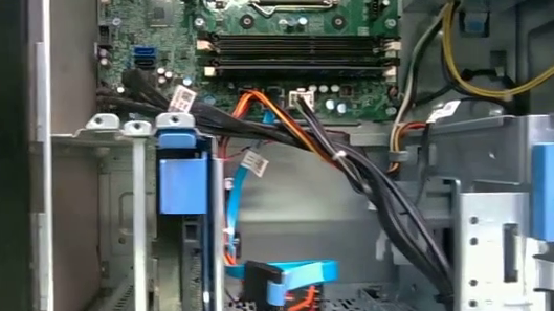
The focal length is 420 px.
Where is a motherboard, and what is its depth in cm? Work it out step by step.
Pixel: (225, 3)
Endpoints: (100, 17), (397, 17)
Apparent size = 397 - 100 = 297 px
Actual size ~ 24.3 cm
Depth = focal length * actual size / apparent size = 420 * 24.3 / 297 = 34.4 cm
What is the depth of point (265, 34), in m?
0.336
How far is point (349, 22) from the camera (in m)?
0.338
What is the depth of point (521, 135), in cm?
20.2
